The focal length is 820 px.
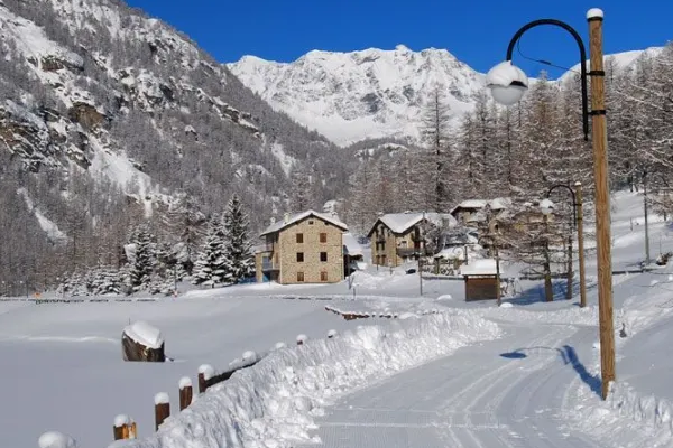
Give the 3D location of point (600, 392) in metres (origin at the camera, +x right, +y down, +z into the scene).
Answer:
(4.59, 2.92, 14.35)

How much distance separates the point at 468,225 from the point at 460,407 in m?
54.5

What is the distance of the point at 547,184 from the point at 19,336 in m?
33.5

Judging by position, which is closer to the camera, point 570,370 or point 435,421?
point 435,421

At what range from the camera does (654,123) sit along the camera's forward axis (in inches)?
2628

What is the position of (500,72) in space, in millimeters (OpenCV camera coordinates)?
(2224, -2055, 10970)

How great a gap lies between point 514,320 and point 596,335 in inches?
429

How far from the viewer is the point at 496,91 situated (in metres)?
10.9

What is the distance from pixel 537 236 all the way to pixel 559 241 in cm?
118

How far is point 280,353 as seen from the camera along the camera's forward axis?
50.2ft

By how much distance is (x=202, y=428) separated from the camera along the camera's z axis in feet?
30.7

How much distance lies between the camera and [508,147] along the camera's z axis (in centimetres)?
7339

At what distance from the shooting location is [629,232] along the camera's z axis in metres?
64.9

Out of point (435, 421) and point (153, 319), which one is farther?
point (153, 319)

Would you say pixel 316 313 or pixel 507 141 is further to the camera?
pixel 507 141

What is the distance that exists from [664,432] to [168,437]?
5.96 meters

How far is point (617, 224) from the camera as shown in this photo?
70.5 meters

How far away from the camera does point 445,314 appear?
29.5 m

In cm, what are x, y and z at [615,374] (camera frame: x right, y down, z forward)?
(461, 249, 1365)

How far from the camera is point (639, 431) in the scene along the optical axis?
1073cm

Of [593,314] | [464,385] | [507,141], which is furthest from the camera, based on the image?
[507,141]

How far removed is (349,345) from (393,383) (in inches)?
85.1

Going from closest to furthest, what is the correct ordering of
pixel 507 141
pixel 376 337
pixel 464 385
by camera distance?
pixel 464 385, pixel 376 337, pixel 507 141
